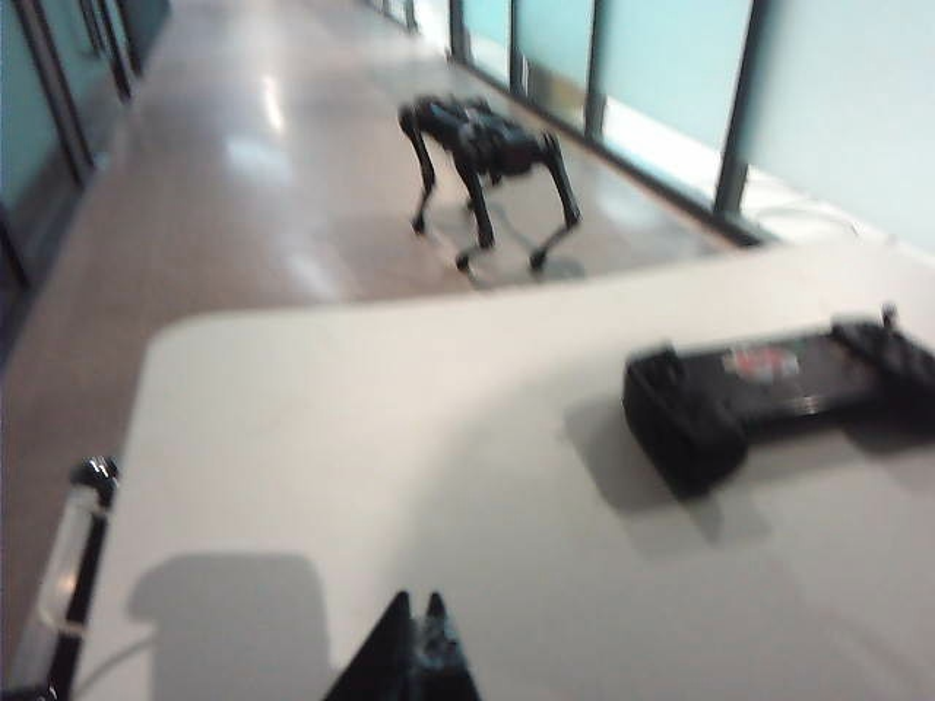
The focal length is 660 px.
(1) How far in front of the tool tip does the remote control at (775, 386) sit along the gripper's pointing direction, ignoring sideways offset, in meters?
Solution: 0.312 m
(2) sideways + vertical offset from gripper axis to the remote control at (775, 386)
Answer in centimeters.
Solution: 20.1 cm right; 15.4 cm down
